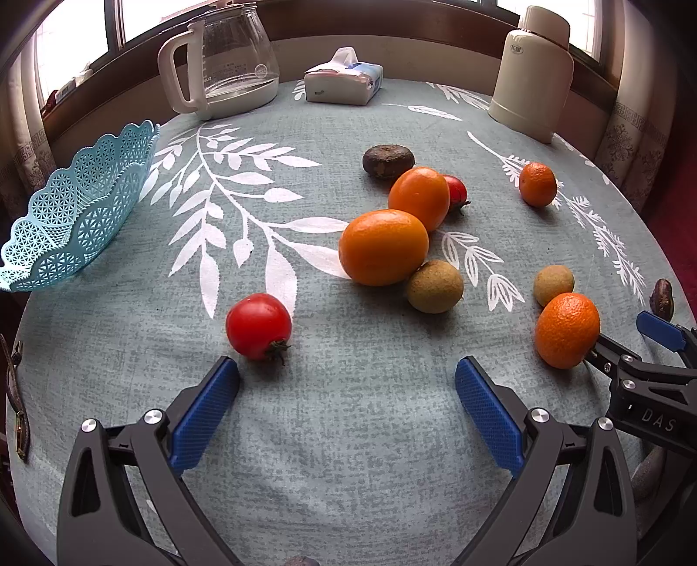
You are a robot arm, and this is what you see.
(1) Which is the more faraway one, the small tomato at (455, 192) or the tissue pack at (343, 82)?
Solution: the tissue pack
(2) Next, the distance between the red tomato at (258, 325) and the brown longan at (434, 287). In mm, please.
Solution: 77 millimeters
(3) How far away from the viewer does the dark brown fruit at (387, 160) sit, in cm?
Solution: 17.7 centimeters
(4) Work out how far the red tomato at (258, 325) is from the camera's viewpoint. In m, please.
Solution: 0.101 meters
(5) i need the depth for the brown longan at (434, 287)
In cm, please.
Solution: 11.5 centimeters
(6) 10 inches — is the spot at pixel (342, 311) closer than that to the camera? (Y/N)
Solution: Y
